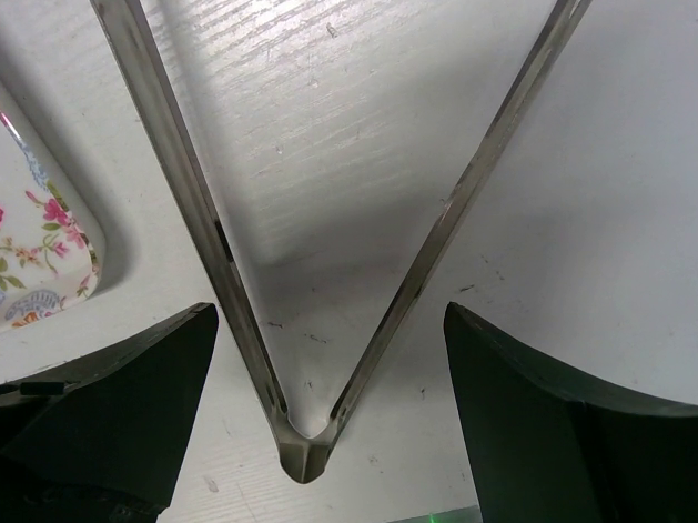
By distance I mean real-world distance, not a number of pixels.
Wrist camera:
Euclidean distance the spot at (123, 423) to the spot at (678, 103) - 18 centimeters.
viewer distance to the spot at (584, 283) - 16 centimeters.
measured depth of the spot at (678, 103) - 13 centimeters.
camera-to-spot at (167, 380) distance - 11 centimeters.
the spot at (442, 495) camera depth - 22 centimeters.
lens-to-spot at (169, 347) distance - 11 centimeters.
depth reading for the spot at (123, 423) - 9 centimeters.
the spot at (155, 219) depth value - 16 centimeters.
